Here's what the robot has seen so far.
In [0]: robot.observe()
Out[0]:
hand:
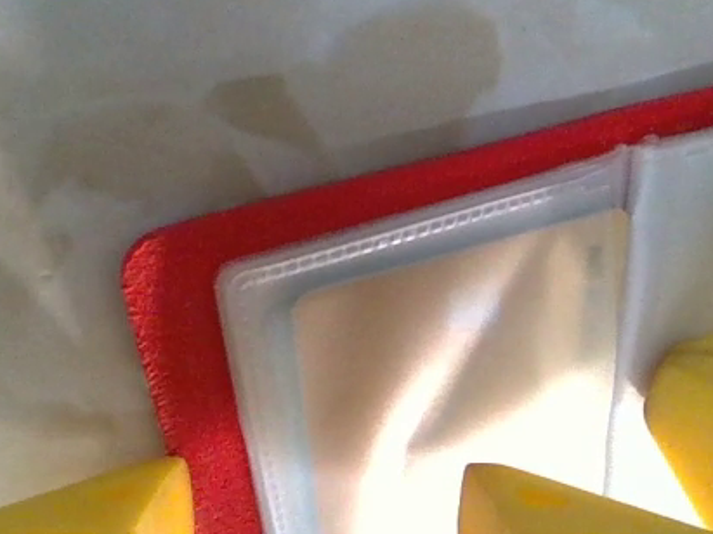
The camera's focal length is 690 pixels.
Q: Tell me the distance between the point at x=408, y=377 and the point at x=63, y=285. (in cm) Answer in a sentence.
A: The point at x=63, y=285 lies at a distance from the point at x=408, y=377 of about 5.1 centimeters.
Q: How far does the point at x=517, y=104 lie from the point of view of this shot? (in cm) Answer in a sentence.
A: From where the picture was taken, the point at x=517, y=104 is about 9.7 centimeters away.
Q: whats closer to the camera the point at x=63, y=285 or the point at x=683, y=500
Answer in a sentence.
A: Weighing the point at x=63, y=285 against the point at x=683, y=500 for camera distance, the nearer is the point at x=63, y=285.
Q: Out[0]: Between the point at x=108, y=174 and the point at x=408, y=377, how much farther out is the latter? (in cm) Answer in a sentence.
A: Behind the point at x=108, y=174, at a greater camera distance, sits the point at x=408, y=377, by 2.7 centimeters.
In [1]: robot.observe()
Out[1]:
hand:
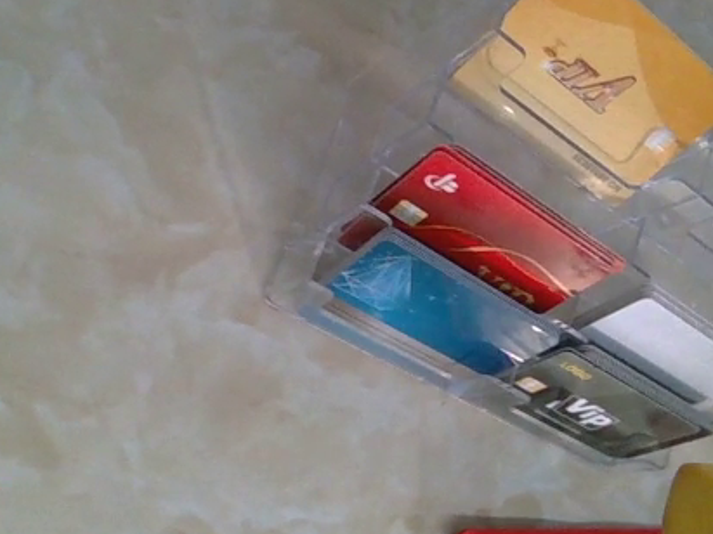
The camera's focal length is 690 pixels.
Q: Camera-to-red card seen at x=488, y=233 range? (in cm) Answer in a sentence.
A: The red card seen at x=488, y=233 sits 23.8 centimeters from the camera.
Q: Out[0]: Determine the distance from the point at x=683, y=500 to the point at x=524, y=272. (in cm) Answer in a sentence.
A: Between the point at x=683, y=500 and the point at x=524, y=272, the distance is 7.9 centimeters.
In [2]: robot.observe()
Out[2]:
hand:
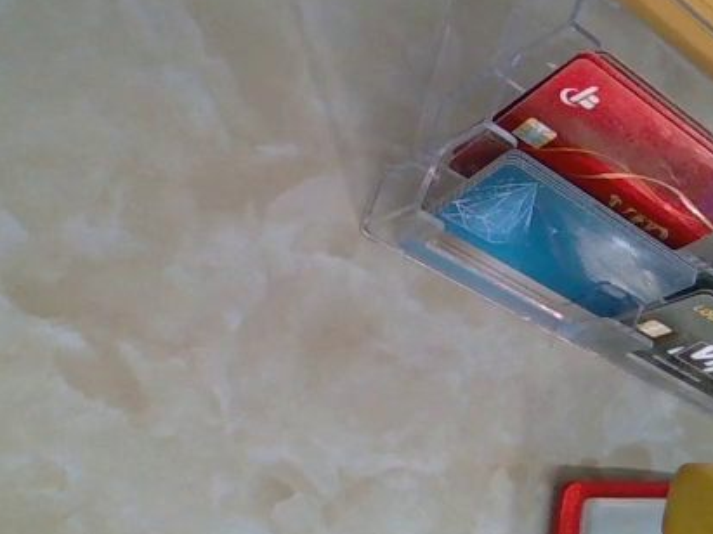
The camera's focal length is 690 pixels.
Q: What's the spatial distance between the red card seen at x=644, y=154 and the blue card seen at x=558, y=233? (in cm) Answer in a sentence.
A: The estimated distance from the blue card seen at x=558, y=233 to the red card seen at x=644, y=154 is 3.4 centimeters.
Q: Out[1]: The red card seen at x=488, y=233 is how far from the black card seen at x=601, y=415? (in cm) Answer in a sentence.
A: The direct distance between the black card seen at x=601, y=415 and the red card seen at x=488, y=233 works out to 11.0 centimeters.
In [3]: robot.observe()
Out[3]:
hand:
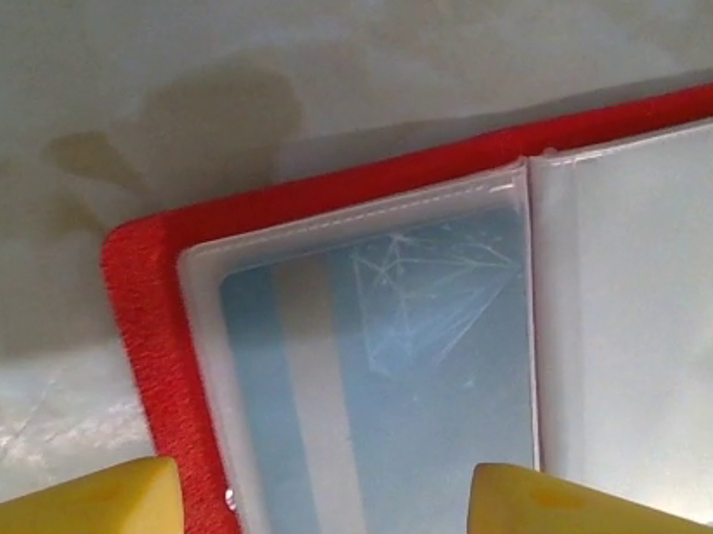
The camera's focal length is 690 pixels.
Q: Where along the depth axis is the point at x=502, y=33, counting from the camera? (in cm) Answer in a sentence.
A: The photo places the point at x=502, y=33 at a depth of 11.9 centimeters.
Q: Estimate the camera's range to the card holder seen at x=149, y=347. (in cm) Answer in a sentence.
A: The depth of the card holder seen at x=149, y=347 is 11.2 centimeters.
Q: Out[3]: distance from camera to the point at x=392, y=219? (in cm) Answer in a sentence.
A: The estimated depth of the point at x=392, y=219 from the camera is 11.4 centimeters.
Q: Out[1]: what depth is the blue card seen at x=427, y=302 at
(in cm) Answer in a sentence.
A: Relative to the camera, the blue card seen at x=427, y=302 sits at a depth of 24.8 centimeters.
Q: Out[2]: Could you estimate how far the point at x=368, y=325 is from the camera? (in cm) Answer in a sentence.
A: From the lens, the point at x=368, y=325 is about 23.2 centimeters away.
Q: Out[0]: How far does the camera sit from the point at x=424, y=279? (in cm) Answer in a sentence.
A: Seen from the camera, the point at x=424, y=279 lies at a depth of 9.7 centimeters.
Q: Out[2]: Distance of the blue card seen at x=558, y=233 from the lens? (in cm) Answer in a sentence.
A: The blue card seen at x=558, y=233 lies at roughly 21.7 centimeters from the camera.
